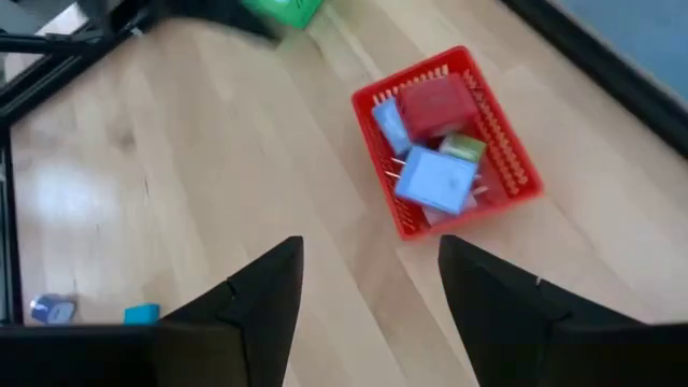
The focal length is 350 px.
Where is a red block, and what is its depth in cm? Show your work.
Pixel: (438, 108)
Endpoints: (403, 117), (471, 97)
Span in pixels = sqrt((471 - 403)^2 + (117 - 97)^2) = 71 px
Real span ≈ 5.8 cm
Distance = focal length * real span / span in pixels = 350 * 5.8 / 71 = 28.6 cm
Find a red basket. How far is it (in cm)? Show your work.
Pixel: (514, 184)
Endpoints: (378, 172), (506, 117)
Span in pixels = sqrt((506 - 378)^2 + (172 - 117)^2) = 139 px
Real span ≈ 11.3 cm
Distance = focal length * real span / span in pixels = 350 * 11.3 / 139 = 28.5 cm
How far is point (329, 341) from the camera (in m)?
0.328
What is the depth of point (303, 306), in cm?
34.6
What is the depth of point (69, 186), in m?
0.511
